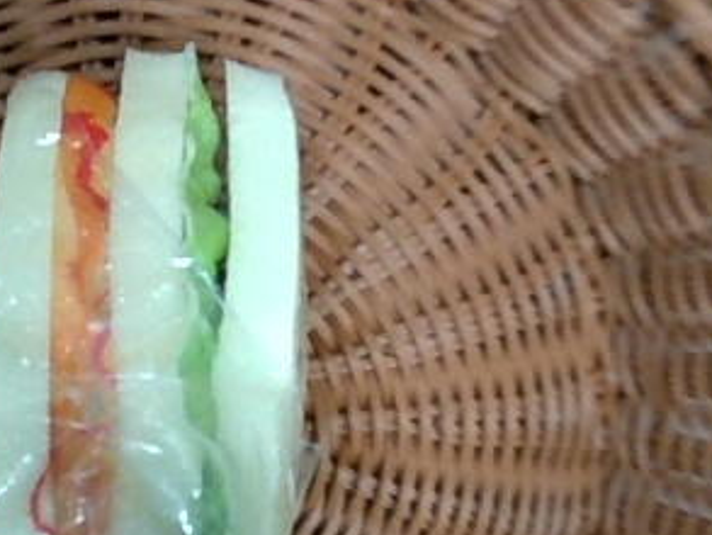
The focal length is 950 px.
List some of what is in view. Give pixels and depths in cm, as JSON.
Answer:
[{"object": "sandwich", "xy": [137, 404], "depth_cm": 12.8}]

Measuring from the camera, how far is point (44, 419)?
0.125 m

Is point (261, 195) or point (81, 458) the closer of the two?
point (81, 458)

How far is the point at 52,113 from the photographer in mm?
142

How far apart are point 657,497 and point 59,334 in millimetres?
146

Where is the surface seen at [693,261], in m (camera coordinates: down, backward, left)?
(-0.001, -0.196, -0.068)

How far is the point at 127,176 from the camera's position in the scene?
0.139 meters

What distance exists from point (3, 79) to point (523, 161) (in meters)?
0.114

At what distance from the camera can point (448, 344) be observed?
0.212 m

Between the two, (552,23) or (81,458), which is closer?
(81,458)

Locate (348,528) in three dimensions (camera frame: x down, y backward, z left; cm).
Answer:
(6.1, -21.9, 0.2)

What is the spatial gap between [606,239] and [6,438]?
13.9 centimetres

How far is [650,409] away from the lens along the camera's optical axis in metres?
0.216

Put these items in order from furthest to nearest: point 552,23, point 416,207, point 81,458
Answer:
point 416,207 > point 552,23 > point 81,458

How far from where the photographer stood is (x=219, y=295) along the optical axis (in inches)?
5.55

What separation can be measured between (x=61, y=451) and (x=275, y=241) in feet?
0.146

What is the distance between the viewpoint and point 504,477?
219 millimetres

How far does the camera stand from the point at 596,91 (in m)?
0.192
